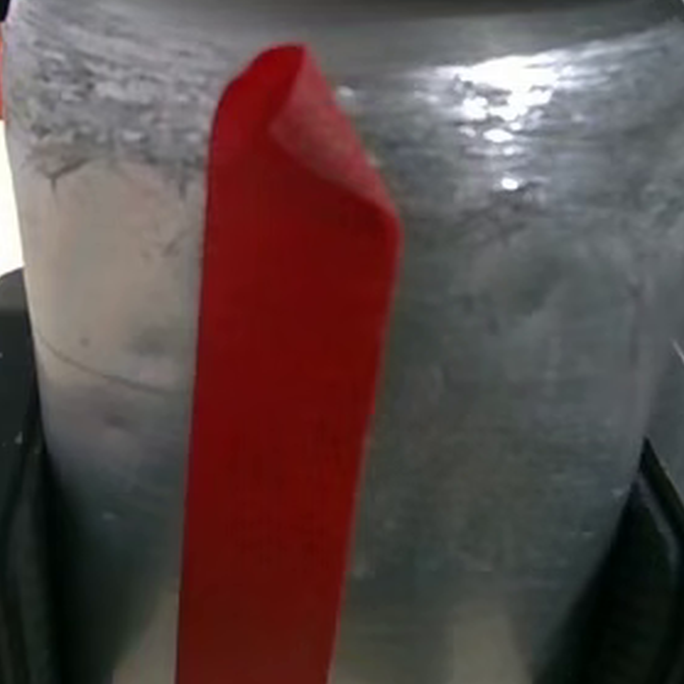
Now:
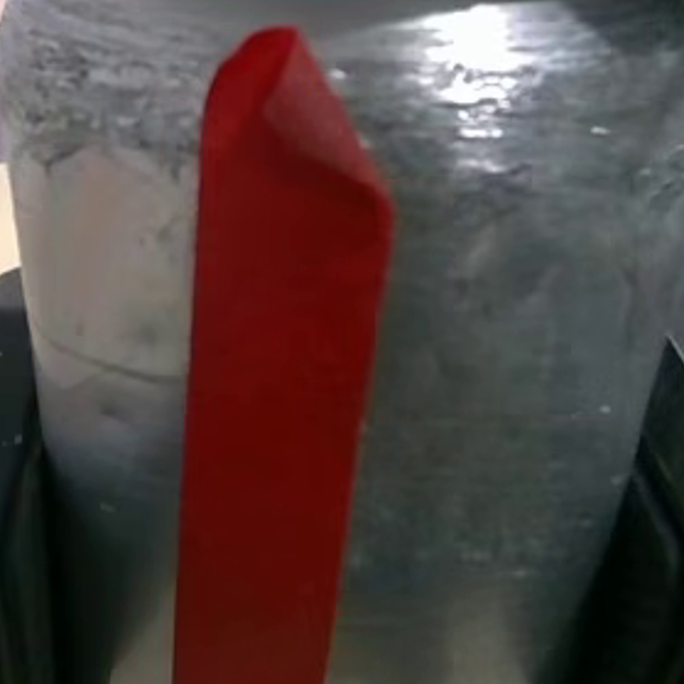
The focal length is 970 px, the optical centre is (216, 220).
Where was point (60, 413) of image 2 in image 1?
on the gripper
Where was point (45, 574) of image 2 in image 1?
on the gripper
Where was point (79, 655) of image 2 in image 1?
on the gripper
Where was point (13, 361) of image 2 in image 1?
on the gripper
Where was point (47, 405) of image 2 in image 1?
on the gripper
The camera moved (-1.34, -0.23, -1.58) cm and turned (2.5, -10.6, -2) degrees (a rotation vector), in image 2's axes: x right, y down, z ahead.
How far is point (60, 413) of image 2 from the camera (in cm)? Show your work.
Same point in image 1: it moves with the camera, so can't triangulate
Estimated depth ≈ 6.3 cm
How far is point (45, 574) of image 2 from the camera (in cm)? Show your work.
Same point in image 1: it moves with the camera, so can't triangulate
Estimated depth ≈ 6.7 cm
